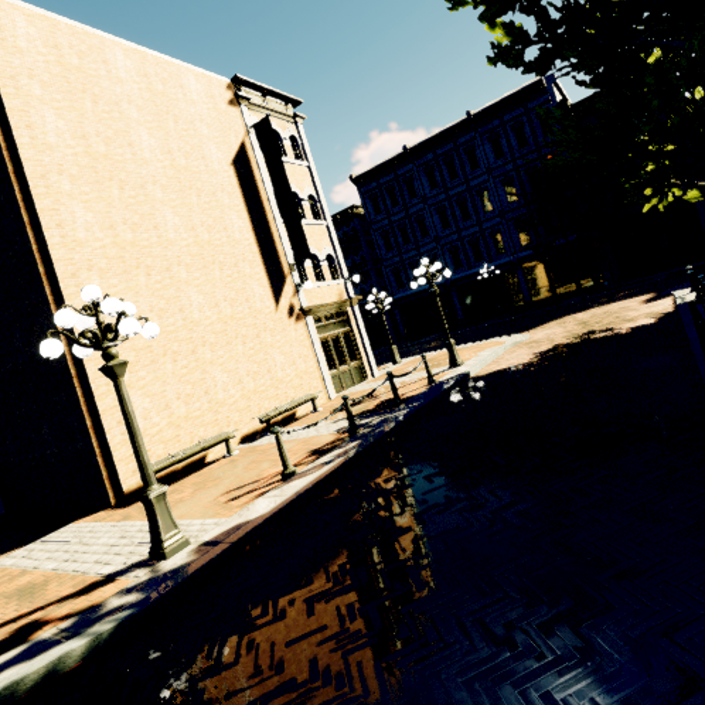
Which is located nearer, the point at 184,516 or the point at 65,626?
the point at 65,626

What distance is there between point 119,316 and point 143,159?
856 cm

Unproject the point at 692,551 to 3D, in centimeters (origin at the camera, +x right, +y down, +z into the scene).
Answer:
(247, 143, 320)

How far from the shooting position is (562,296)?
92.6 feet

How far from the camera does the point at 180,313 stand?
40.9ft

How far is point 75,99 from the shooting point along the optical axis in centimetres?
1137

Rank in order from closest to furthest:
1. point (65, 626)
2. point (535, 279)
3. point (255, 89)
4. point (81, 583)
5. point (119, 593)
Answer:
1. point (65, 626)
2. point (119, 593)
3. point (81, 583)
4. point (255, 89)
5. point (535, 279)

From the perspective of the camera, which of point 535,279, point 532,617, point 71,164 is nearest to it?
point 532,617

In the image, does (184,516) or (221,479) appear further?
(221,479)

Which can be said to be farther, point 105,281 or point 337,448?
point 105,281

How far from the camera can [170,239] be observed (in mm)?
12654

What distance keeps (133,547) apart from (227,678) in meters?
4.14

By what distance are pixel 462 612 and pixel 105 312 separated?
526 cm

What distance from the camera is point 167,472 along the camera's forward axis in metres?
11.4

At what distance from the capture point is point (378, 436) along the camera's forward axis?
882 cm

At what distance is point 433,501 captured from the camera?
18.1 ft

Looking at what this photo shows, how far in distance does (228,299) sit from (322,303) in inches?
170

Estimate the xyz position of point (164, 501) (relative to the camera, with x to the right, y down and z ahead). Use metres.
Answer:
(-2.46, 1.95, 6.39)

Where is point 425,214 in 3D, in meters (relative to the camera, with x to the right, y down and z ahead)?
(5.41, -10.22, 32.37)

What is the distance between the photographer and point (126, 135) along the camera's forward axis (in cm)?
1225

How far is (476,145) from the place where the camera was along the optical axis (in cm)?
2919

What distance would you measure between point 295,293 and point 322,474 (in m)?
9.56

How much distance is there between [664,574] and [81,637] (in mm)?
5253
